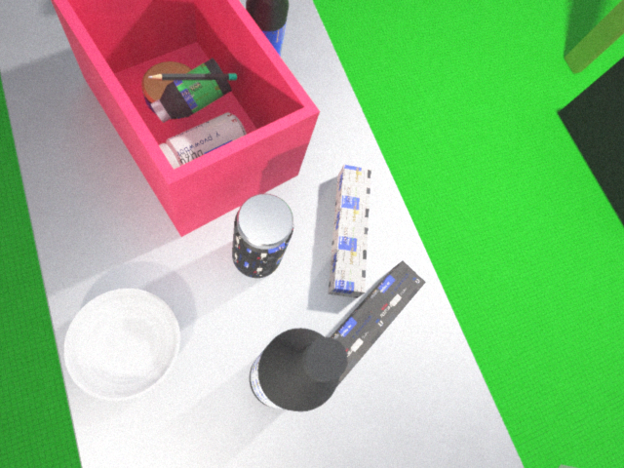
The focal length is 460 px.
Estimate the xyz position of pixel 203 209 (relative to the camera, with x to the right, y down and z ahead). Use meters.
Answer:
(-0.143, -0.033, 0.598)

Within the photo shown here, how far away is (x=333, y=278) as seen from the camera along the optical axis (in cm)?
62.7

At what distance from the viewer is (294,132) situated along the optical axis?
21.98 inches

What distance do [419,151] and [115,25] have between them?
116.1 centimetres

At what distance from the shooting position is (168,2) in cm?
64.9

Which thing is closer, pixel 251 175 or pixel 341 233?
pixel 251 175

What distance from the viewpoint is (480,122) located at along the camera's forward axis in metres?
1.687

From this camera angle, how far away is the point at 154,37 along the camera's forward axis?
69.0cm

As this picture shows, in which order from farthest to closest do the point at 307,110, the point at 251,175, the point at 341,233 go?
1. the point at 341,233
2. the point at 251,175
3. the point at 307,110

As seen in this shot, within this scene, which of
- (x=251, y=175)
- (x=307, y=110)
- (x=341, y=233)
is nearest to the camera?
(x=307, y=110)

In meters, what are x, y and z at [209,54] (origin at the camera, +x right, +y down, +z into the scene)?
(-0.166, -0.290, 0.733)

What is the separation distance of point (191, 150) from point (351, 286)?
286mm

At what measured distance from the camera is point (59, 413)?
1127 millimetres

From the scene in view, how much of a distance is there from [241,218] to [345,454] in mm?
331

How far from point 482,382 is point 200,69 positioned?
1.930 ft

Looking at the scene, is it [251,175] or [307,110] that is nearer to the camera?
[307,110]

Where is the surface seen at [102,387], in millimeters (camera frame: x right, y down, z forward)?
(-249, 182, 538)

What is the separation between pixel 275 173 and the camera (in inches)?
25.18

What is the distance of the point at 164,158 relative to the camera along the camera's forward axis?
0.492 meters

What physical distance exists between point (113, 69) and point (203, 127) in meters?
0.194

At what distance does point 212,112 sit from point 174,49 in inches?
5.11

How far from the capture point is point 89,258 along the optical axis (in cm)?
60.7
